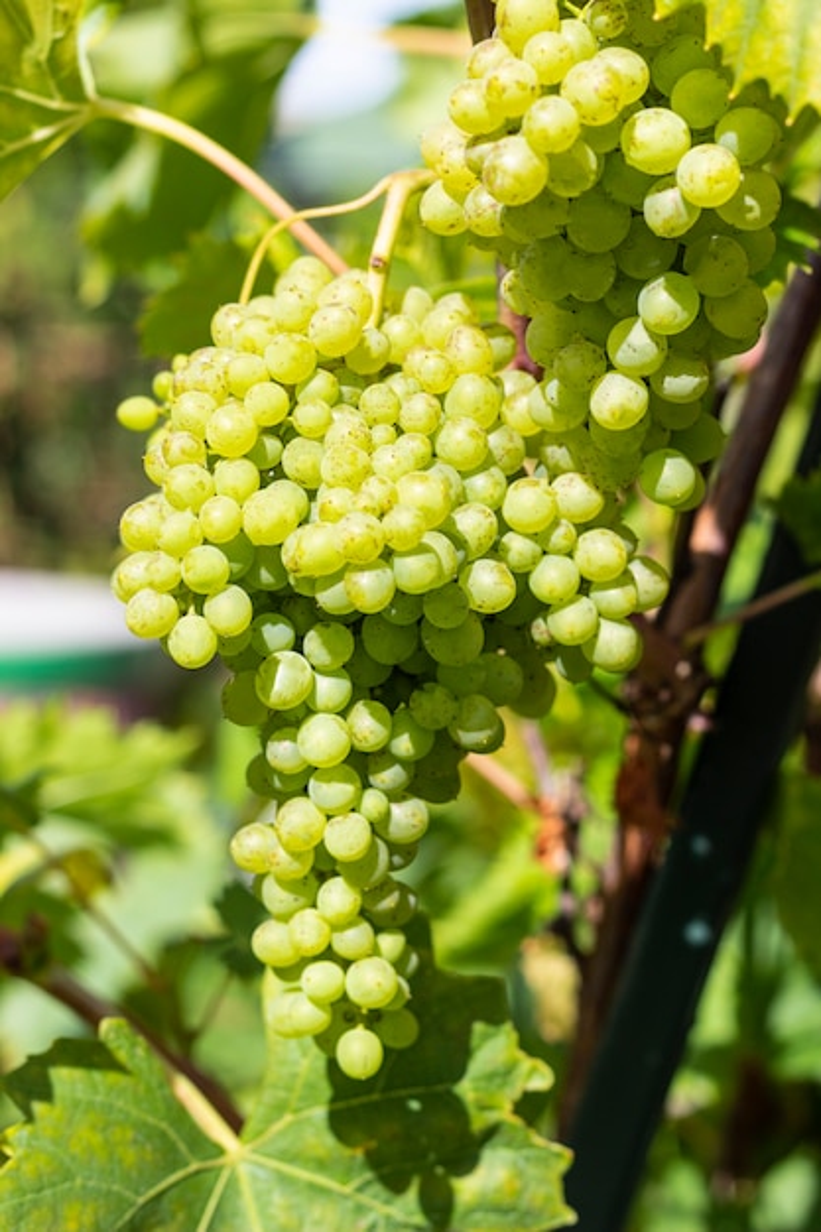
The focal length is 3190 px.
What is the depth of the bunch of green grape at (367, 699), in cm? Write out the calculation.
Endpoints: (171, 368), (409, 1046)
True size ≈ 18.5 cm
Size in the image = sqrt((409 - 171)^2 + (1046 - 368)^2) = 719 px
Depth = focal length * true size / size in the image = 3190 * 18.5 / 719 = 82.1 cm
